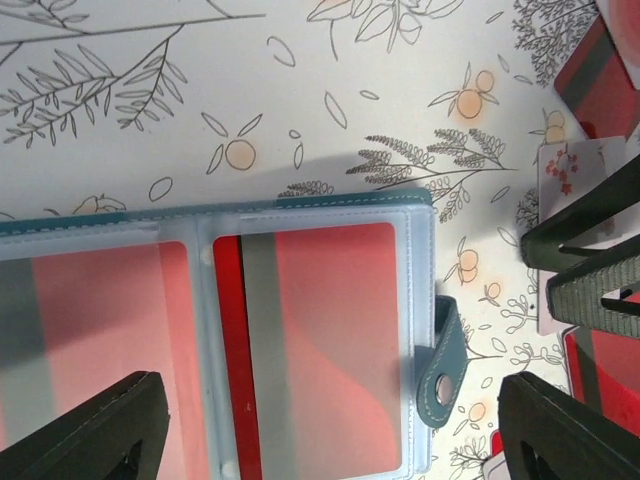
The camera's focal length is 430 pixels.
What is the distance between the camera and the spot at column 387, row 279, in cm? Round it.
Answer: It's 14cm away.
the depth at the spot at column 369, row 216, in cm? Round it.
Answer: That's 14cm.
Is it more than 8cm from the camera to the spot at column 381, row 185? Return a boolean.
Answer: True
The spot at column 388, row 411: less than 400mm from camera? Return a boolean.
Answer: True
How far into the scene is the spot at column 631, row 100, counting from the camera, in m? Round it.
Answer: 0.19m or so.
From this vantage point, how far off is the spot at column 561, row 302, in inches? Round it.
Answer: 6in, roughly.
